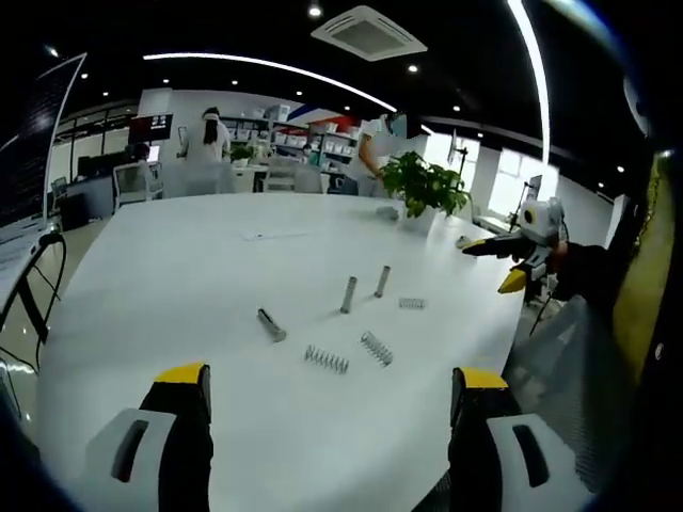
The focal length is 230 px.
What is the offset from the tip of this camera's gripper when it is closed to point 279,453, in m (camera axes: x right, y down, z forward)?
(-0.053, 0.102, 0.024)

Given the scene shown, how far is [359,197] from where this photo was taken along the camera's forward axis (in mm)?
1499

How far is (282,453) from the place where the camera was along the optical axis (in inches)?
5.50

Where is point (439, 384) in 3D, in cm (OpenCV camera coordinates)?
(12.9, 14.9, 23.5)

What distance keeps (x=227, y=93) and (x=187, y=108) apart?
3.271 feet

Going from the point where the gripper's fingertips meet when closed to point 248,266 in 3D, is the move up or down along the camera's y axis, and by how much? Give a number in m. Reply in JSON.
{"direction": "up", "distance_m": 0.059}

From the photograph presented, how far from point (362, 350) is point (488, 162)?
228.60 inches

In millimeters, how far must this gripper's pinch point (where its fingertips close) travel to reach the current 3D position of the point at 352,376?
140

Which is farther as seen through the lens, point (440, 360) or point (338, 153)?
point (338, 153)

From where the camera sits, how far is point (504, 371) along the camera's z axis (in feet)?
0.892

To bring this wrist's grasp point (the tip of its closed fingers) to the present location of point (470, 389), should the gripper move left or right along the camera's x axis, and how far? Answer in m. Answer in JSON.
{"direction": "right", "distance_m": 0.049}

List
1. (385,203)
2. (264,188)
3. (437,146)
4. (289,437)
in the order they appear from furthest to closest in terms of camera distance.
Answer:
(437,146) → (264,188) → (385,203) → (289,437)

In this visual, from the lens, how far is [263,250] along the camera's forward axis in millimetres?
490

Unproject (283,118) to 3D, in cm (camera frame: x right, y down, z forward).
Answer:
(-131.4, -364.3, 462.3)

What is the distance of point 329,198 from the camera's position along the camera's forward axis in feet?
4.109

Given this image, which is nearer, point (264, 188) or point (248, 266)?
point (248, 266)

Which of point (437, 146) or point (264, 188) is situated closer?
point (264, 188)

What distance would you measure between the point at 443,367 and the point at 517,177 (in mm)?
5525

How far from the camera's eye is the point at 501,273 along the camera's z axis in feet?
2.224

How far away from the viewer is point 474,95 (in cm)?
259.7

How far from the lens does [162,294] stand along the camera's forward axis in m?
0.279

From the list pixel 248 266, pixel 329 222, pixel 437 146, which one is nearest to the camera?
pixel 248 266

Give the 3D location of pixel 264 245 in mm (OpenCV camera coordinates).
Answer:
(-169, -48, 508)

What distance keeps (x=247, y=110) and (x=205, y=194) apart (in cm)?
468.3

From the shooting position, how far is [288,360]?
0.242 m

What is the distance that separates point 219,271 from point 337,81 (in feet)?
14.494

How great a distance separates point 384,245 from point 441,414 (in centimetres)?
52.5
